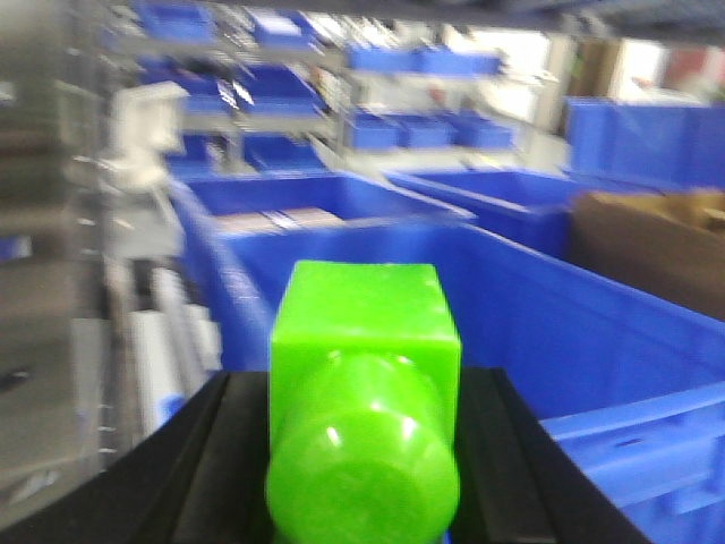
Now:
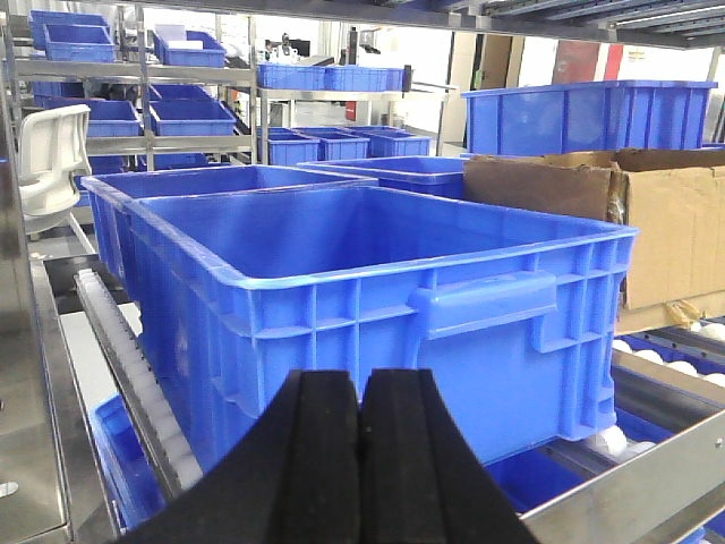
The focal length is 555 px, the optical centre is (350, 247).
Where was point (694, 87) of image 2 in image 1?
out of view
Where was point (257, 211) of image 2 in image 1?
[342, 248]
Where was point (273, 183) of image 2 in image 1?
[359, 197]
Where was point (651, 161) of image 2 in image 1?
out of view
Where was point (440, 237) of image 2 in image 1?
[544, 303]
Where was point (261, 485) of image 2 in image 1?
on the gripper
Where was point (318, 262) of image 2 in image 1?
hidden
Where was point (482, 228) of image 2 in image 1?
[598, 306]
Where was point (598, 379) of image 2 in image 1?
out of view
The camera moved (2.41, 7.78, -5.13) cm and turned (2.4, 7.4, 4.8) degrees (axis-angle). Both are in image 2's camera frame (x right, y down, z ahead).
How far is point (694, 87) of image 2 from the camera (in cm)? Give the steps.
Same point in image 1: out of view, so can't triangulate
Estimated depth: about 107.4 cm
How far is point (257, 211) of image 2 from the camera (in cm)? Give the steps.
Same point in image 1: (342, 248)
Lens distortion: small
Corrected for the turn = (342, 248) rotated by (-2.4, -7.4, -4.8) degrees = (271, 275)
Shift in y = 275 - 211 = 64 px
Pixels from centre = 275 - 247 = 28 px
Depth = (focal length * move down - pixels from centre * move ahead) / shift = (555 * 7.78 - 28 * (-5.13)) / 64 = (4317.9 - (-143.64)) / 64 = 4461.54 / 64 = 69.7 cm
